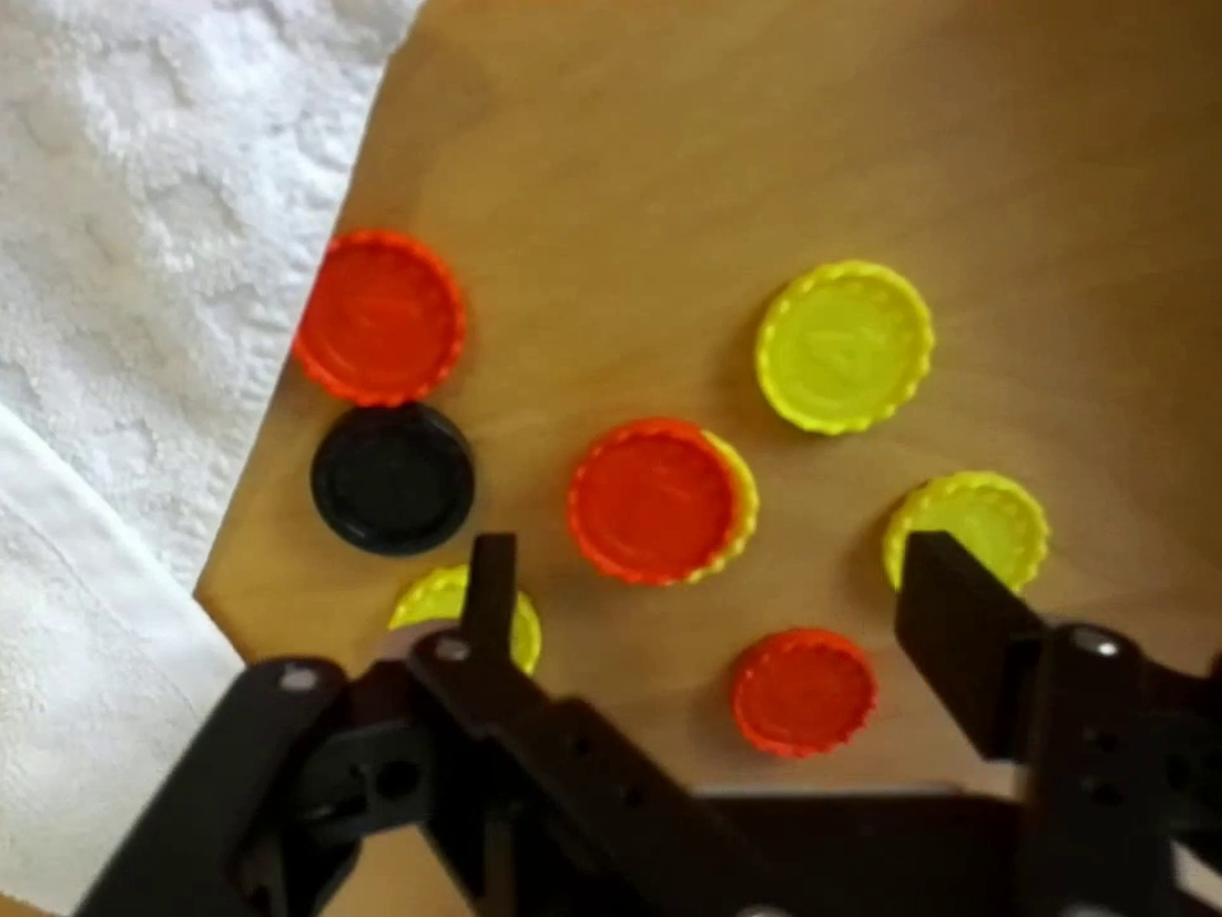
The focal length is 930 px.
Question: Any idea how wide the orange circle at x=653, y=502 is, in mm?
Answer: About 33 mm.

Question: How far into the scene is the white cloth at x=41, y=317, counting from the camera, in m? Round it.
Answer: About 0.16 m.

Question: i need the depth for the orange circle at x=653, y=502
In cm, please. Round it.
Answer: About 18 cm.

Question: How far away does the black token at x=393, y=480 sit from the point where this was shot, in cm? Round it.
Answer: About 18 cm.

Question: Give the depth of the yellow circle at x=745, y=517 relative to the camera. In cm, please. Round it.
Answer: About 18 cm.

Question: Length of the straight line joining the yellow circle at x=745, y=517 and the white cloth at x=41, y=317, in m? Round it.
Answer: About 0.13 m.

